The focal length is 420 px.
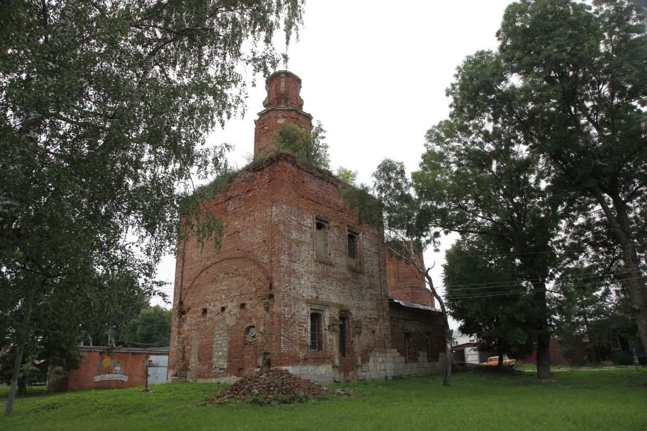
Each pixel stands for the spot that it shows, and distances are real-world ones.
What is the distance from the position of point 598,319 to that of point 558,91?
1750cm

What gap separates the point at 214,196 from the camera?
10383 millimetres

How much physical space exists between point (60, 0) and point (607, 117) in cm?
1907

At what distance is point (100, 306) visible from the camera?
7.04m

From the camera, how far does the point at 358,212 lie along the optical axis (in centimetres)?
1788

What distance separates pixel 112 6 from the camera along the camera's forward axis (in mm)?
8367

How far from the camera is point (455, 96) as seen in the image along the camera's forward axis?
66.2 ft

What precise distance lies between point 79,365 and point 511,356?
24.0 metres

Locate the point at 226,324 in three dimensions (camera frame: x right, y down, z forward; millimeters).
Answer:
(-3639, 4102, 15766)

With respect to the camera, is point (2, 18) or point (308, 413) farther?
point (308, 413)

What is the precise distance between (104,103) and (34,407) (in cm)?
1041

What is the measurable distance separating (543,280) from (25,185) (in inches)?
721

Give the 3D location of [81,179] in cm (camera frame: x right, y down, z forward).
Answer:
(-404, -61, 703)

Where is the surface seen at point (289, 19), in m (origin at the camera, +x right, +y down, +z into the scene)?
(-0.92, -5.34, 11.45)

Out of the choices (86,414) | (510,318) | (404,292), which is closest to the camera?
(86,414)

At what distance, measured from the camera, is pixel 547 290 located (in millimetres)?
17344

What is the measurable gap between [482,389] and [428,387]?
1829 millimetres

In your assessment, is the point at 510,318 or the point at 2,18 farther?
the point at 510,318

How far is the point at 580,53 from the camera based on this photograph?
52.9 feet

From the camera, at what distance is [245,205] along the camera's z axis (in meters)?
16.7

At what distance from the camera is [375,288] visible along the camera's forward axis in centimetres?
1869

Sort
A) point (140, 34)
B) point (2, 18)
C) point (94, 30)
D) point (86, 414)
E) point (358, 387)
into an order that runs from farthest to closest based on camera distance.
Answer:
point (358, 387) → point (86, 414) → point (140, 34) → point (94, 30) → point (2, 18)

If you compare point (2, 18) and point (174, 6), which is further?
point (174, 6)
